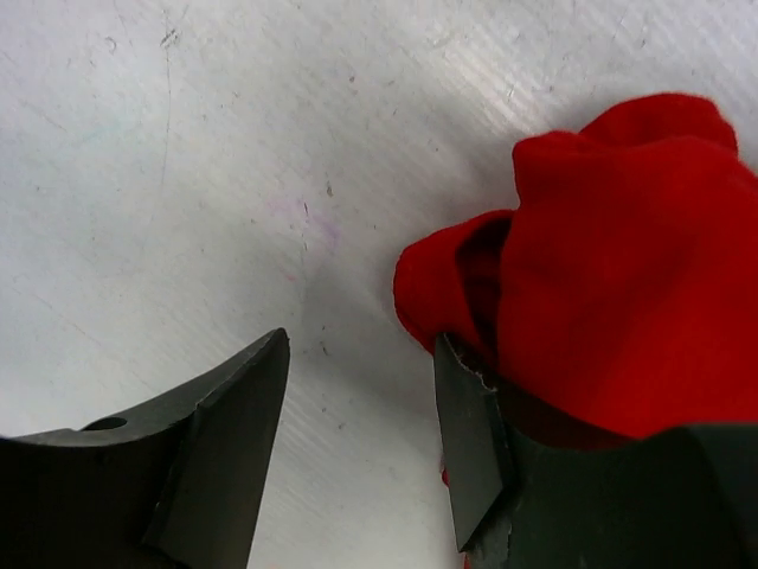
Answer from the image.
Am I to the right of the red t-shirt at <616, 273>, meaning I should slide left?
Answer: no
